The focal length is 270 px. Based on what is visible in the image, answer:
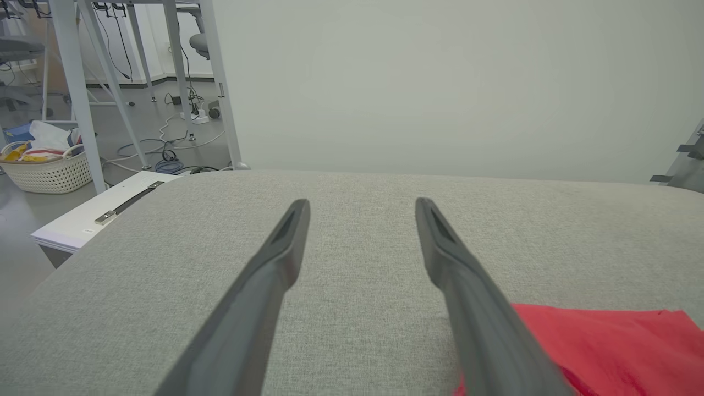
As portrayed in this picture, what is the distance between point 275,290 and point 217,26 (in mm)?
682

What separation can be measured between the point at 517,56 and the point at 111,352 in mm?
777

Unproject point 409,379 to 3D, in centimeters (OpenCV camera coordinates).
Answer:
(4.3, 14.4, 19.7)

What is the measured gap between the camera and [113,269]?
280mm

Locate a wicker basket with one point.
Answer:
(47,171)

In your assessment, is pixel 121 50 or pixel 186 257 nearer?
pixel 186 257

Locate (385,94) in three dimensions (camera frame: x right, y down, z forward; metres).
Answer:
(0.078, -0.218, 0.626)

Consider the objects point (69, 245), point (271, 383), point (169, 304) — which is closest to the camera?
point (271, 383)

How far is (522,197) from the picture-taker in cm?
41.7

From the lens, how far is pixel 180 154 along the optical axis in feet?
4.518

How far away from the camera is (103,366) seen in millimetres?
195

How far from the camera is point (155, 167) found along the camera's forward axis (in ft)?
4.051

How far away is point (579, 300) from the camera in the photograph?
0.253m

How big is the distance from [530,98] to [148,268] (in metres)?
0.768

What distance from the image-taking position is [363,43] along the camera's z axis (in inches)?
22.50

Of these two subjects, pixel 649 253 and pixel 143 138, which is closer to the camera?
pixel 649 253

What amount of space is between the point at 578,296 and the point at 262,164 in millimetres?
703

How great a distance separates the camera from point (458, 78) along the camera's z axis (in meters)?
0.596
